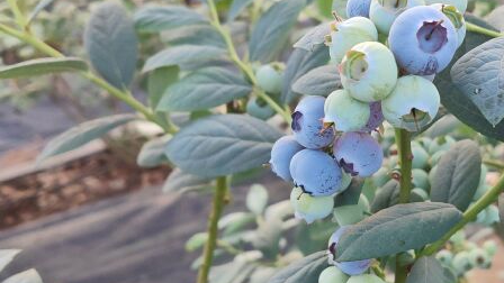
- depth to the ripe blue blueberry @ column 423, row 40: 0.249m
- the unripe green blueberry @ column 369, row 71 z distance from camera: 0.246m
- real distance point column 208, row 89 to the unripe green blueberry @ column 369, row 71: 0.158m
